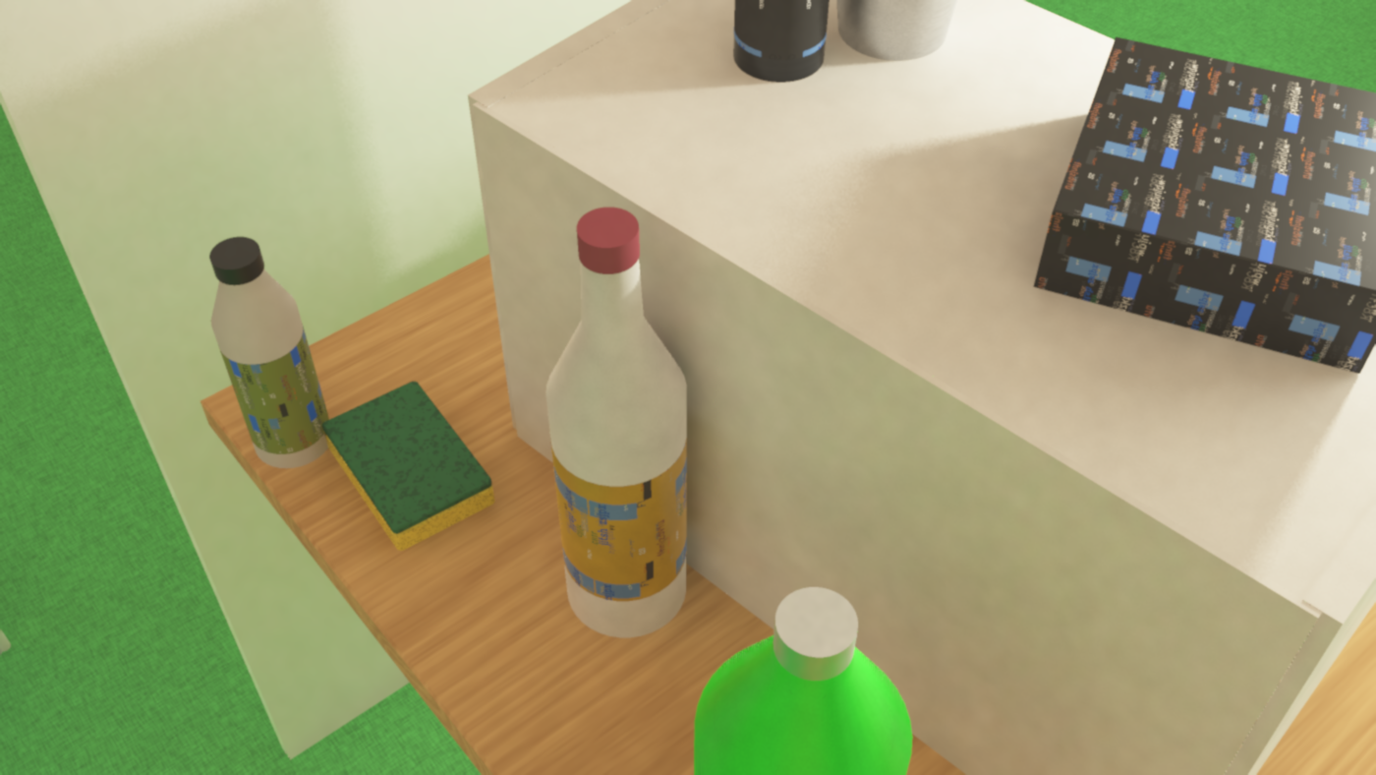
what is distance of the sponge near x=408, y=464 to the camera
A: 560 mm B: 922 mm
B
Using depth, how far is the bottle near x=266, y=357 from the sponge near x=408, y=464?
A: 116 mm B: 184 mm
A
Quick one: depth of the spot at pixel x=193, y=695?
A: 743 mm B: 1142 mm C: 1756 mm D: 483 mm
C
